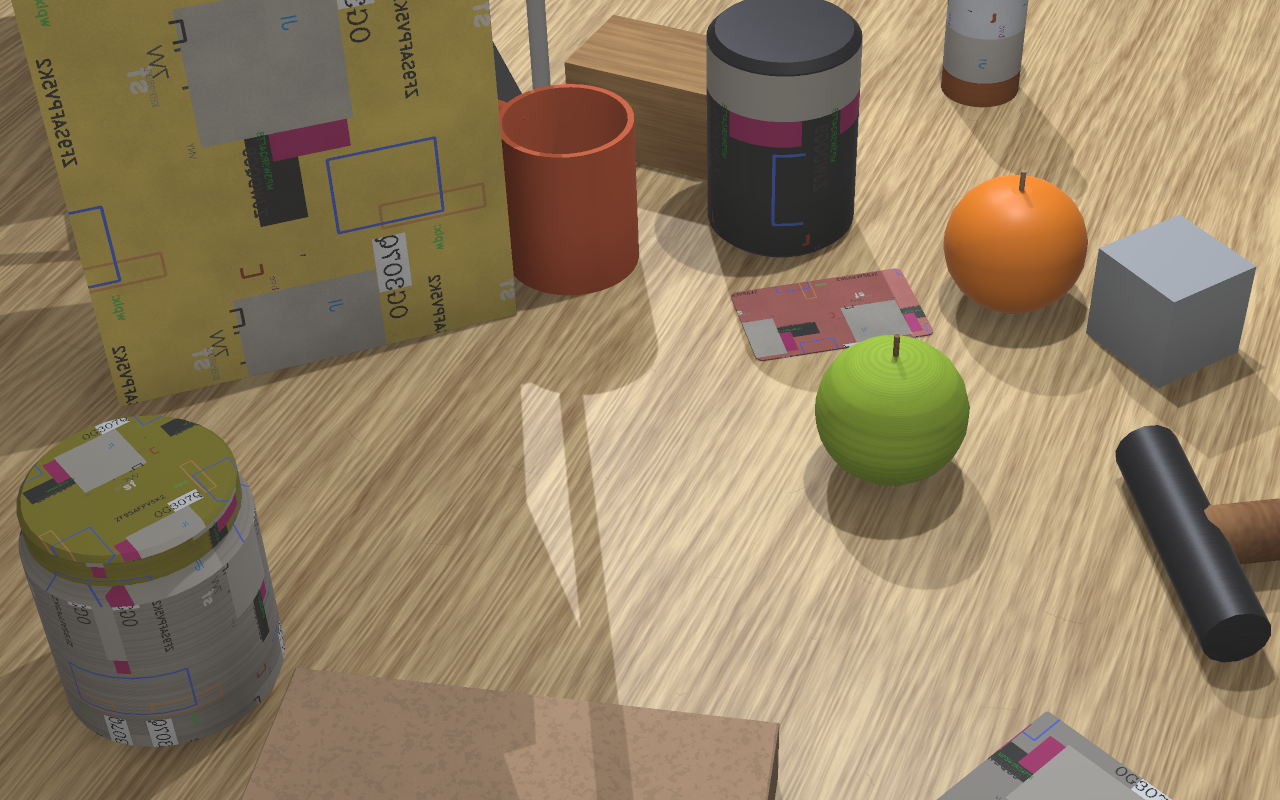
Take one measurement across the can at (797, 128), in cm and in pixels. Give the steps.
Physical size: about 7.2 cm
Opposite edges: (707, 128), (857, 128)
Size in pixels = 857 - 707 = 150 px
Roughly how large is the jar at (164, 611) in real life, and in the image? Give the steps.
Physical size: about 12.3 cm
Opposite edges: (101, 423), (206, 736)
Size in pixels = sqrt((206 - 101)^2 + (736 - 423)^2) = 330 px
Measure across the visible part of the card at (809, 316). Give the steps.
Physical size: about 8.6 cm
Opposite edges: (743, 327), (917, 301)
Size in pixels = sqrt((917 - 743)^2 + (327 - 301)^2) = 176 px
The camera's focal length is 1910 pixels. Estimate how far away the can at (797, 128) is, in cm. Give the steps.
Distance from the camera = focal length * physical size / size in pixels = 1910 * 7.2 / 150 = 91.7 cm
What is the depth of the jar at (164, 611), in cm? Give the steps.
Distance from the camera = focal length * physical size / size in pixels = 1910 * 12.3 / 330 = 71.2 cm
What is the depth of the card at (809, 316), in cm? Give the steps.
Distance from the camera = focal length * physical size / size in pixels = 1910 * 8.6 / 176 = 93.3 cm
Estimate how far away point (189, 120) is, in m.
0.796
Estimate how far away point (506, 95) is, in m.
1.042
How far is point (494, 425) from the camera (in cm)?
85.5
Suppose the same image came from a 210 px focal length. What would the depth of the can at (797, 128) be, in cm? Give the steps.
Distance from the camera = focal length * physical size / size in pixels = 210 * 7.2 / 150 = 10.1 cm
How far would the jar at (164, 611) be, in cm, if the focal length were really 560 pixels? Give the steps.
Distance from the camera = focal length * physical size / size in pixels = 560 * 12.3 / 330 = 20.9 cm
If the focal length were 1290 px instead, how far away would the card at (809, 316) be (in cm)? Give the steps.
Distance from the camera = focal length * physical size / size in pixels = 1290 * 8.6 / 176 = 63.0 cm
